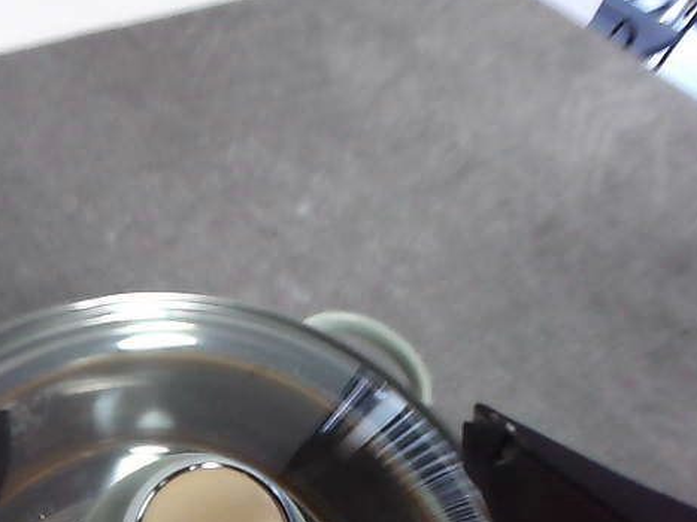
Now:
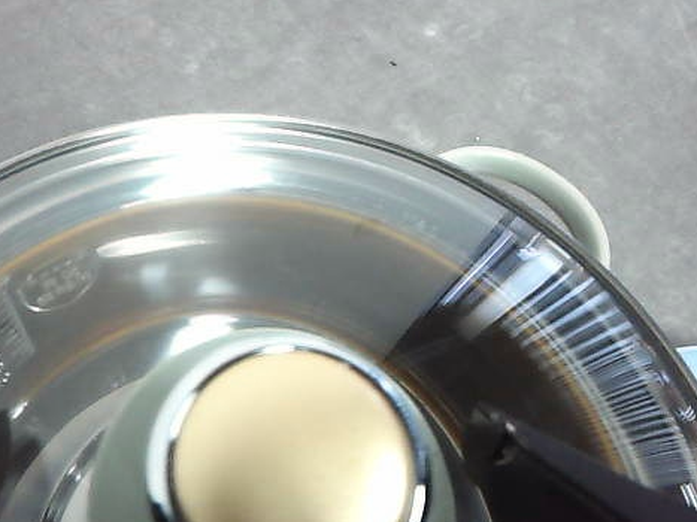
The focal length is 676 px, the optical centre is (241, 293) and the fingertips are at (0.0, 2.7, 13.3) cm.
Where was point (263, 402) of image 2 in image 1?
[196, 500]
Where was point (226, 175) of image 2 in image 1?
[157, 337]
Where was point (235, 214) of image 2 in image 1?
[163, 365]
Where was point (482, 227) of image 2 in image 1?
[345, 375]
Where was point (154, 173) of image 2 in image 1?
[103, 335]
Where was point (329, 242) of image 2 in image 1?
[232, 385]
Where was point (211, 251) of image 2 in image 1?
[145, 394]
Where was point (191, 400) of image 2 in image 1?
[151, 496]
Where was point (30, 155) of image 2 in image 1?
[13, 323]
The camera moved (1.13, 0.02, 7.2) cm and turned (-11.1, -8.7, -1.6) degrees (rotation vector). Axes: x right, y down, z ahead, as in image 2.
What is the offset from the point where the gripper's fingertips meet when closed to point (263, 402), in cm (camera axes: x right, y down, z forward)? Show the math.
In image 1: (196, 500)
Lens distortion: small
With the camera's turn undone = (196, 500) rotated by (11.1, 8.7, 1.6) degrees = (295, 363)
Shift in y = 363 - 402 = -39 px
Pixels from centre = 363 - 293 = 70 px
Depth = (focal length * move down - pixels from centre * move ahead) / shift = (676 * 0.02 - 70 * 7.2) / (-39) = (13.52 - 504) / (-39) = -490.48 / (-39) = 12.6 cm
Right of the camera = (x - centre x) * depth / focal length = (263 - 241) * 12.6 / 676 = 0.4 cm
Down from the camera = (y - centre y) * depth / focal length = (402 - 293) * 12.6 / 676 = 2.0 cm
From the fingertips = (right, down, depth) - fingertips = (0.4, 2.0, 12.6) - (0.0, 2.7, 13.3) = (0.4, -0.7, -0.7) cm
Between the fingers? yes
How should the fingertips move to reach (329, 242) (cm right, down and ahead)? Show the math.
In image 1: (232, 385)
Lens distortion: small
With the camera's turn undone = (232, 385) rotated by (11.1, 8.7, 1.6) degrees = (334, 255)
Shift in y = 255 - 242 = 13 px
Pixels from centre = 255 - 293 = -38 px
Depth = (focal length * move down - pixels from centre * move ahead) / shift = (676 * 0.02 - (-38) * 7.2) / 13 = (13.52 - (-273.6)) / 13 = 287.12 / 13 = 22.1 cm
Right of the camera = (x - centre x) * depth / focal length = (329 - 241) * 22.1 / 676 = 2.9 cm
Down from the camera = (y - centre y) * depth / focal length = (242 - 293) * 22.1 / 676 = -1.7 cm
From the fingertips = (right, down, depth) - fingertips = (2.9, -1.7, 22.1) - (0.0, 2.7, 13.3) = (2.9, -4.4, 8.8) cm
Between the fingers? no
